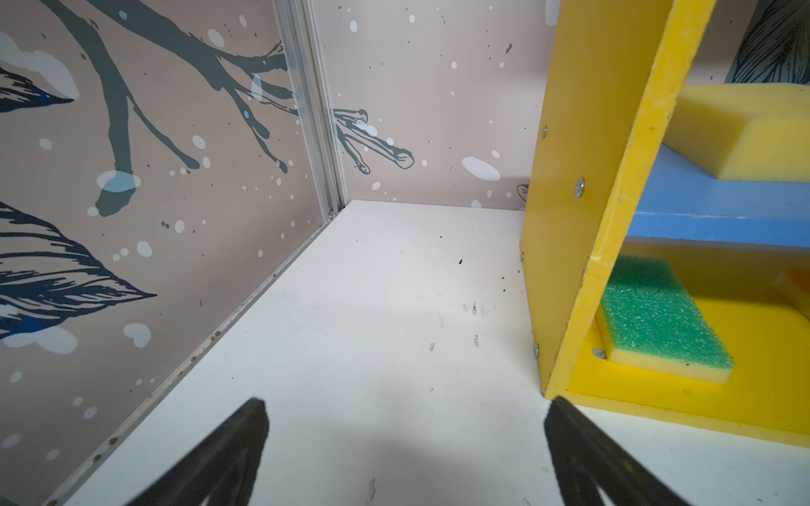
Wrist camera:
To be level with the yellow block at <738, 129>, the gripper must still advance 8.4cm.
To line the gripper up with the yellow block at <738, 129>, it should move 16.5cm to the right and 7.3cm up.
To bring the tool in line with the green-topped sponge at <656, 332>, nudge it right.
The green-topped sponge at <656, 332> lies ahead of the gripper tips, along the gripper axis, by 9.6cm.
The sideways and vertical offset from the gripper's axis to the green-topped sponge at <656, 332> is 18.7cm to the right and 5.8cm down.
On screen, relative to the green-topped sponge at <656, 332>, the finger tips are lower.
